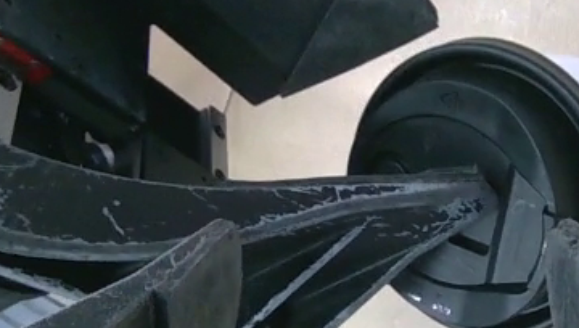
larger camera distance the surface at (348, 185) or the surface at (401, 272) - the surface at (401, 272)
camera depth of the surface at (546, 44) - 0.294 m
depth reading for the surface at (42, 60) - 0.185 m
point-to-point distance the surface at (396, 81)–the surface at (42, 60) - 0.096 m
Distance (the surface at (401, 272), the surface at (546, 44)) - 0.145 m
depth separation the surface at (396, 81) to the surface at (381, 299) - 0.174 m
the surface at (314, 251) depth estimate - 0.180 m
